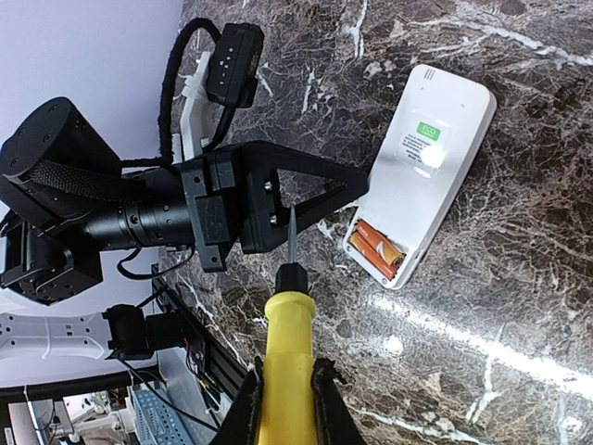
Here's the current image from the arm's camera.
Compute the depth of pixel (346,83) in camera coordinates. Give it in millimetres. 229 mm
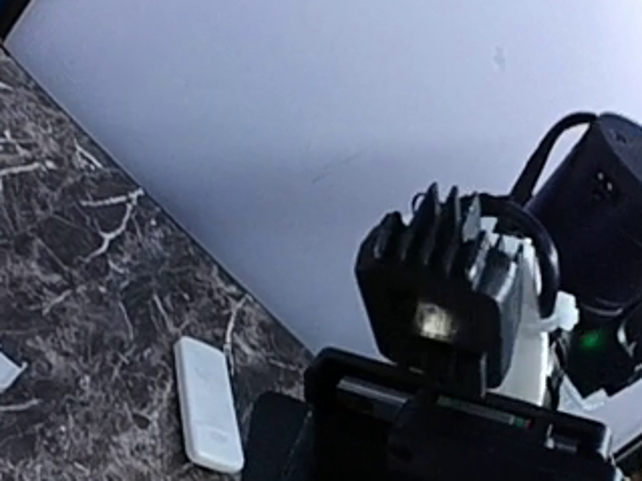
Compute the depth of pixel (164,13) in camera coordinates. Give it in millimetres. 807 mm
